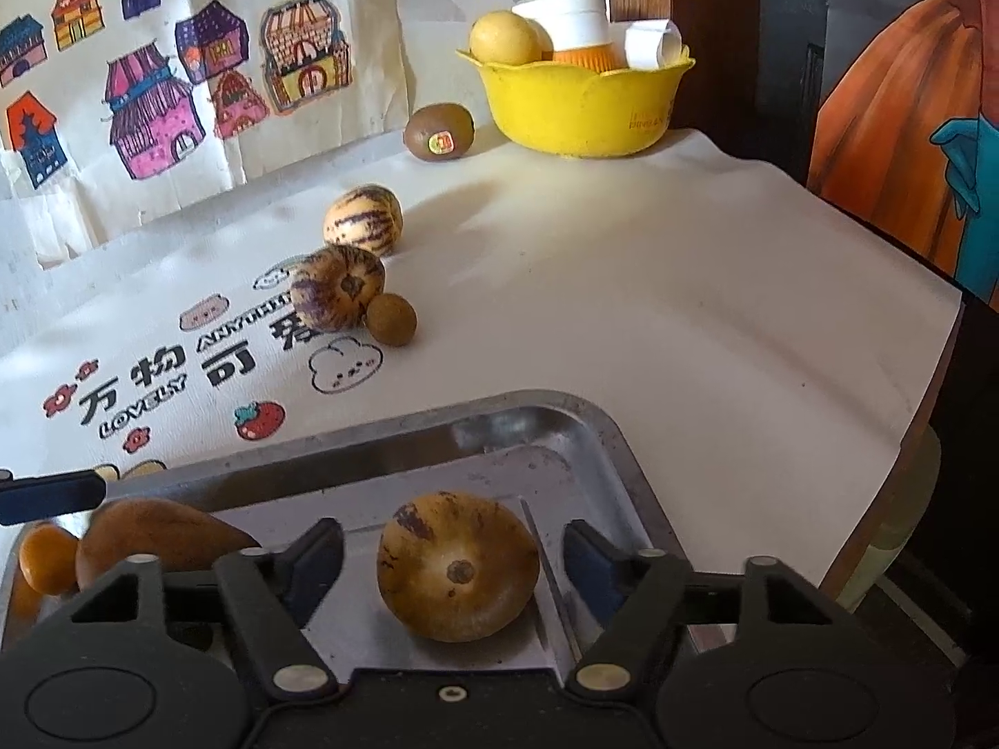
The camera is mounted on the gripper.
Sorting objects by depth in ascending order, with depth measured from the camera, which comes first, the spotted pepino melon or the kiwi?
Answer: the spotted pepino melon
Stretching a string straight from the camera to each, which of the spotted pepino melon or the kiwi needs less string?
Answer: the spotted pepino melon
